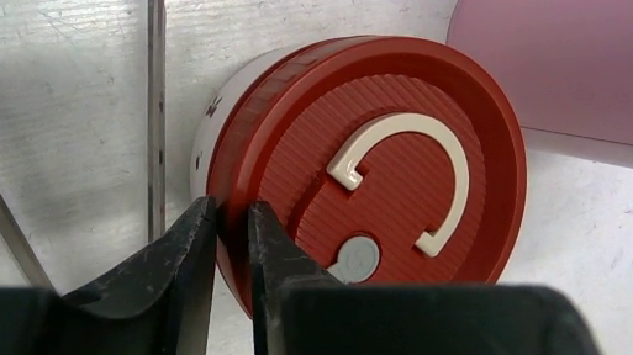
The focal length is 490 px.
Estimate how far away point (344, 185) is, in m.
0.155
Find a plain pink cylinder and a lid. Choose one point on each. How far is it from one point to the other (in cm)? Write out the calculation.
Plain pink cylinder: pixel (553, 16), depth ~ 19.2 cm
Lid: pixel (378, 144), depth ~ 15.6 cm
Difference across the image ~ 9.6 cm
Depth difference = 19.2 - 15.6 = 3.6 cm
Straight-line distance = sqrt(difference across the image**2 + depth difference**2) = sqrt(9.6**2 + 3.6**2) = 10.3 cm
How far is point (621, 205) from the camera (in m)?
0.313
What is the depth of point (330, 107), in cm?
15.4
